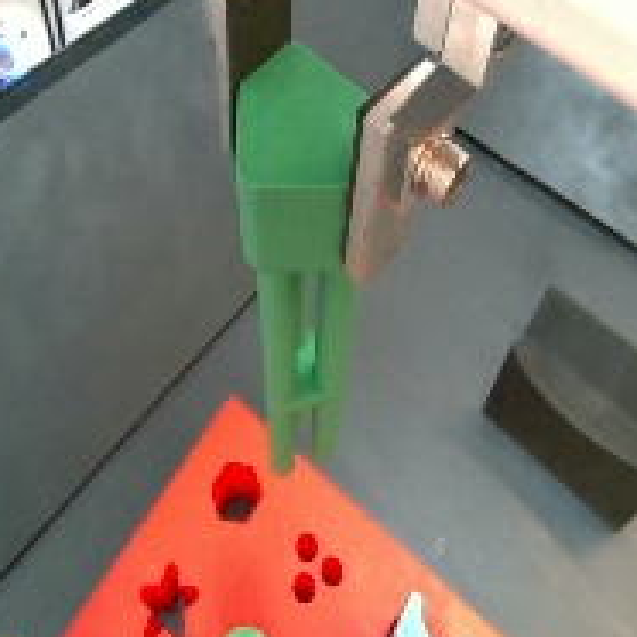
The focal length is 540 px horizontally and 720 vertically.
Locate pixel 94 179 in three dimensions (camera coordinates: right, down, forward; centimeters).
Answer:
(-18.1, -8.4, 41.6)

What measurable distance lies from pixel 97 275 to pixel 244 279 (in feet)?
0.45

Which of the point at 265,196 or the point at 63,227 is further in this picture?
the point at 63,227

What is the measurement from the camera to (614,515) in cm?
43.0

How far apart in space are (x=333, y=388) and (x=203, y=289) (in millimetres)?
286

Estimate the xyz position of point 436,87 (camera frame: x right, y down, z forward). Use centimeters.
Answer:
(2.5, -3.7, 11.4)

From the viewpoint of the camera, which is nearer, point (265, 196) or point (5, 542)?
point (265, 196)

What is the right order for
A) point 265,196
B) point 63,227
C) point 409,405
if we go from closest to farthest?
point 265,196 → point 63,227 → point 409,405

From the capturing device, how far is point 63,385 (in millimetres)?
407

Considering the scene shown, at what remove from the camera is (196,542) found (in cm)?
36.2

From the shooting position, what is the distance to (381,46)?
60.1 cm

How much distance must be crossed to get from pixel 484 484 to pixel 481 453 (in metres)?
0.02

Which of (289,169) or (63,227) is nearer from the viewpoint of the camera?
(289,169)

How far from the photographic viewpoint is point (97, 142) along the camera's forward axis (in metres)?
0.42

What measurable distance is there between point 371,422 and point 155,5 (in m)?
0.33

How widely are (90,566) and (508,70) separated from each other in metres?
0.56

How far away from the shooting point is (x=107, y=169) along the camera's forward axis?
16.61 inches

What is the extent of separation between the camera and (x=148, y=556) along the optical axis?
355mm

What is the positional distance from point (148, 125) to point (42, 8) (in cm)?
18.8

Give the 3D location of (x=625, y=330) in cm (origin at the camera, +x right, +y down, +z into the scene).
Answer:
(28.7, 0.8, 52.7)

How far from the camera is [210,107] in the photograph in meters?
0.47

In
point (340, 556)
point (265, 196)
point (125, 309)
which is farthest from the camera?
point (125, 309)

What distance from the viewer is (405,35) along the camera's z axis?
622mm
